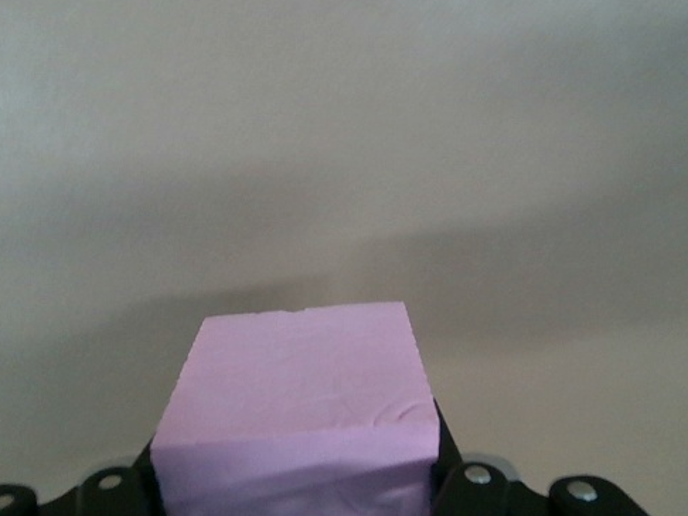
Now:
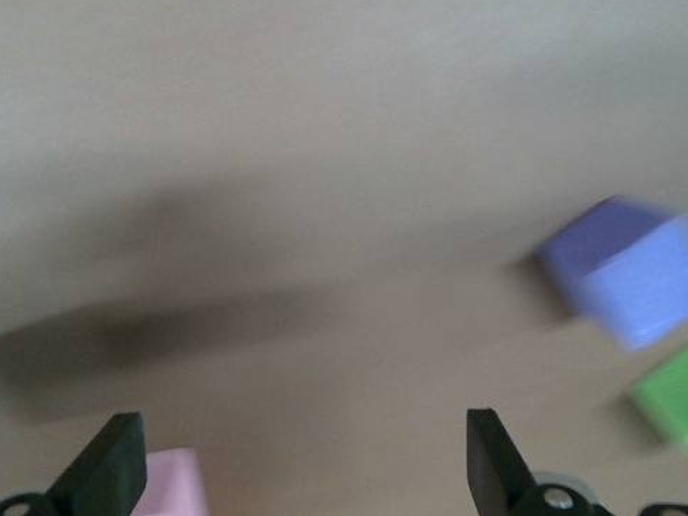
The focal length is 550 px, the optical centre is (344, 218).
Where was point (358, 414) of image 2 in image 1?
[520, 300]
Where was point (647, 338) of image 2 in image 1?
out of view
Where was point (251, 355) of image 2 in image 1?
[369, 221]
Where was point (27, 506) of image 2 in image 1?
on the gripper
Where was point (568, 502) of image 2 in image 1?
on the gripper
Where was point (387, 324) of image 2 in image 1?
[556, 164]
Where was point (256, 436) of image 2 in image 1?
hidden
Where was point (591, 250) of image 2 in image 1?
out of view
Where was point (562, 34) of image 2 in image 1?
out of view
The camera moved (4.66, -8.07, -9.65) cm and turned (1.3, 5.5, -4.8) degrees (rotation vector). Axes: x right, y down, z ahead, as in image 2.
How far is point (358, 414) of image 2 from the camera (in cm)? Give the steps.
Match in image 1: (520, 300)
Lens distortion: small
Without the rotation = (520, 300) rotated by (-1.3, -5.5, 4.8) degrees = (456, 323)
Shift in x = 456 - 358 = 98 px
Pixels from centre = 456 - 344 = 112 px
Depth = (focal length * move right - pixels from centre * move ahead) / shift = (550 * 4.66 - 112 * (-9.65)) / 98 = (2563 - (-1080.8)) / 98 = 3643.8 / 98 = 37.2 cm
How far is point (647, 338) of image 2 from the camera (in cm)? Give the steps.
Match in image 1: out of view, so can't triangulate
Depth ≈ 31.1 cm
